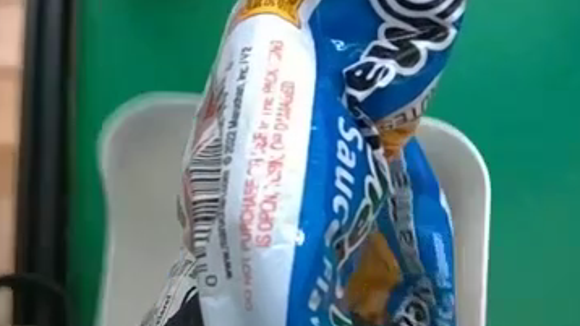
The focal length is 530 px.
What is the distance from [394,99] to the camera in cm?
9.2

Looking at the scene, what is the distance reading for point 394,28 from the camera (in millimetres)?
90

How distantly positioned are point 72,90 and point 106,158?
0.144ft

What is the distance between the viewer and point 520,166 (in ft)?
0.957

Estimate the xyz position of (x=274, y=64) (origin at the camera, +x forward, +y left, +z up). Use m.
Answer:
(0.080, 0.003, 0.015)

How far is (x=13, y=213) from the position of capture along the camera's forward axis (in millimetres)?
243

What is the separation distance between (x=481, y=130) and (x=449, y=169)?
0.103 metres

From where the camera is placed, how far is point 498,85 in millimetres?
302

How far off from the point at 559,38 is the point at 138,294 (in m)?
0.263

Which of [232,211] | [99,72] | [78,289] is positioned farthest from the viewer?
[99,72]

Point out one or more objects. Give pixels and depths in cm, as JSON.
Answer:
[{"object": "blue-and-white packet", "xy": [337, 153], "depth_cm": 7.7}, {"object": "white tub", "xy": [133, 218], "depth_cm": 24.9}]

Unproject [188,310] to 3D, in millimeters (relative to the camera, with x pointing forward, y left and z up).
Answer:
(84, 17, -24)

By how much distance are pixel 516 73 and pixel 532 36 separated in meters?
0.025

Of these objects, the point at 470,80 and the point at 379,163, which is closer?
the point at 379,163

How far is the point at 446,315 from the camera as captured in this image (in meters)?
0.122

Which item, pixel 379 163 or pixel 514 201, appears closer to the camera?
pixel 379 163

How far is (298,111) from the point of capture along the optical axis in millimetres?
77

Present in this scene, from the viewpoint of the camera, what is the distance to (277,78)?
0.079 meters
